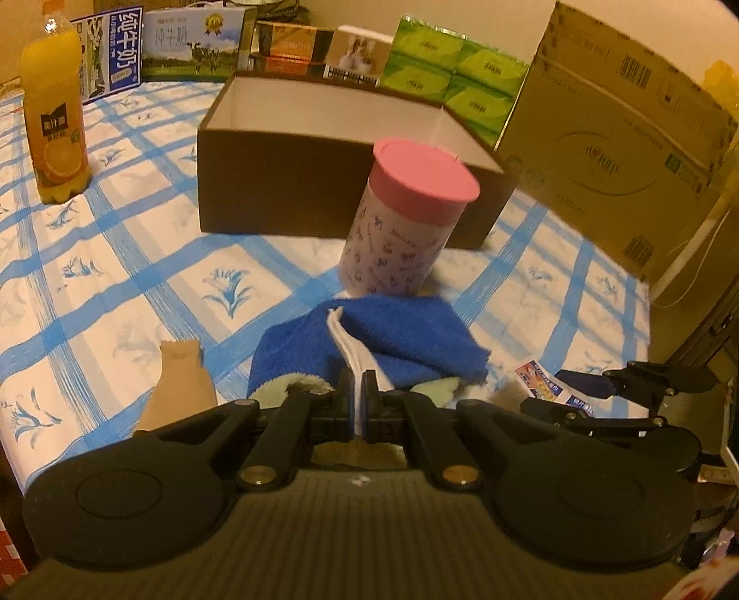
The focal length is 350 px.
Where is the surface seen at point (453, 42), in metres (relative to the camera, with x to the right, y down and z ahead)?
(0.176, -0.469, 0.506)

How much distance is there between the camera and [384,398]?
4.40 inches

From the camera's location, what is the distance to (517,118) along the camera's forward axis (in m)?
0.543

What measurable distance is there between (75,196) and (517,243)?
2.061ft

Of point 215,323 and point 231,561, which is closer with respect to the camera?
point 231,561

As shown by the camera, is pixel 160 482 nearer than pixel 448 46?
Yes

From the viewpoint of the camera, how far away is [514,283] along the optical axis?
40.1 centimetres

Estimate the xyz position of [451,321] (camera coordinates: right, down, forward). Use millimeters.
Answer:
(86, 28, 315)

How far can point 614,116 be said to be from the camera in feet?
1.351

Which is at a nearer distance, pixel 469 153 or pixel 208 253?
pixel 208 253

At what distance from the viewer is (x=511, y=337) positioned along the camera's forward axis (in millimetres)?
338

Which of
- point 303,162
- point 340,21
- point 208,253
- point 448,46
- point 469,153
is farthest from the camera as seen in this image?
point 340,21

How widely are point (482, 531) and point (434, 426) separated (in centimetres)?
3.8

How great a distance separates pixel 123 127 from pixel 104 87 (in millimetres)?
265

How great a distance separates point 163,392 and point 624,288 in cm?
66.6

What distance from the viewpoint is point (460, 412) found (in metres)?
0.091

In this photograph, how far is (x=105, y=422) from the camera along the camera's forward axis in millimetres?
184

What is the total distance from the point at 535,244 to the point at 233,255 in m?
0.429

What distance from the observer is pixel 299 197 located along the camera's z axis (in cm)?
32.2

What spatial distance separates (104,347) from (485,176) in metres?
0.399

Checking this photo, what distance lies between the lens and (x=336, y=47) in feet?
1.945

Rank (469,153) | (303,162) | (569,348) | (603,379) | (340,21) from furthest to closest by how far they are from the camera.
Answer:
(340,21)
(469,153)
(569,348)
(303,162)
(603,379)

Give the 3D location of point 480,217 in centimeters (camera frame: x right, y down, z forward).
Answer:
(14.3, -8.8, 38.3)
